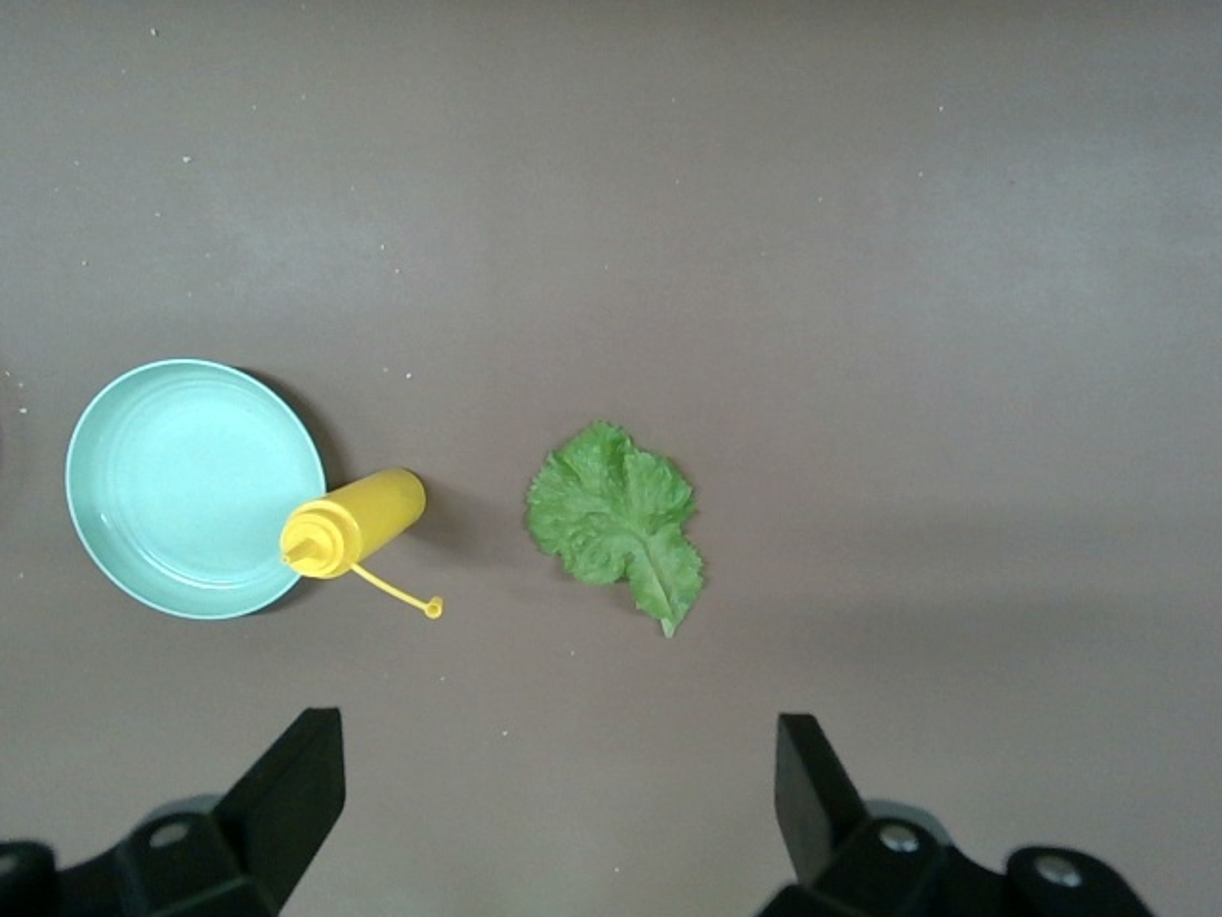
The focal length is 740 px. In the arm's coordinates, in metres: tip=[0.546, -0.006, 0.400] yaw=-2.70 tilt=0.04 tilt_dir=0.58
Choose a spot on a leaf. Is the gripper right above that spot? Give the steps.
Leaf: at (608, 505)
Spot straight below the gripper: (616, 478)
Gap right in the image ≈ -0.007 m
Gap up in the image ≈ -0.020 m
Image right, in the arm's axes = (cos(yaw), sin(yaw)) = (cos(-2.70), sin(-2.70)) = (-0.904, -0.427)
Image up, in the arm's axes = (-sin(yaw), cos(yaw)) = (0.427, -0.904)
Move = gap right × image right + gap up × image up = -0.007 × (-0.904, -0.427) + (-0.020) × (0.427, -0.904) = (-0.002, 0.021) m
Target = tip + move = (0.546, -0.006) + (-0.002, 0.021) = (0.544, 0.015) m
Length of the move = √((-0.002)² + 0.021²) = 0.021 m
Lined up (within 0.02 m)? 0.021 ≥ 0.02, so no
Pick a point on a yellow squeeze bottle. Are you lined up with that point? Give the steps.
Yellow squeeze bottle: at (337, 530)
Spot straight below the gripper: (616, 478)
Gap right in the image ≈ -0.155 m
Gap up in the image ≈ -0.007 m
Image right, in the arm's axes = (cos(yaw), sin(yaw)) = (cos(-2.70), sin(-2.70)) = (-0.904, -0.427)
Image up, in the arm's axes = (-sin(yaw), cos(yaw)) = (0.427, -0.904)
Move = gap right × image right + gap up × image up = -0.155 × (-0.904, -0.427) + (-0.007) × (0.427, -0.904) = (0.137, 0.073) m
Target = tip + move = (0.546, -0.006) + (0.137, 0.073) = (0.683, 0.067) m
Length of the move = √(0.137² + 0.073²) = 0.155 m
Lined up (within 0.02 m)? 0.155 ≥ 0.02, so no
